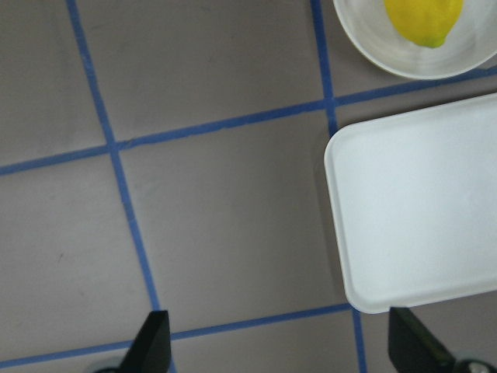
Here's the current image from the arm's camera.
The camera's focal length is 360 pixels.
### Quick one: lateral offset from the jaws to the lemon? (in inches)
Maybe 5.5 inches to the right.

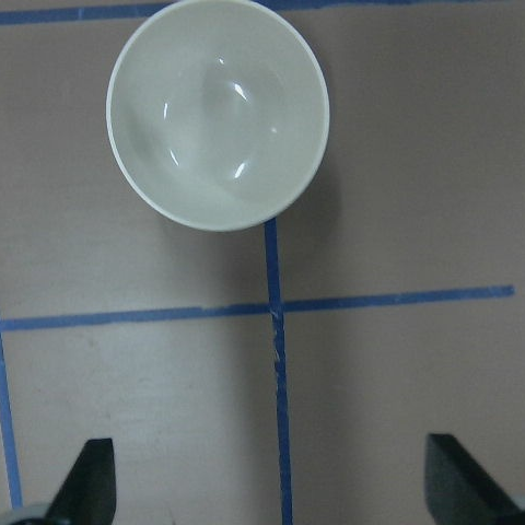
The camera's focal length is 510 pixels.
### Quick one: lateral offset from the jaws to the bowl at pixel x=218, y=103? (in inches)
Maybe 0.9 inches to the left.

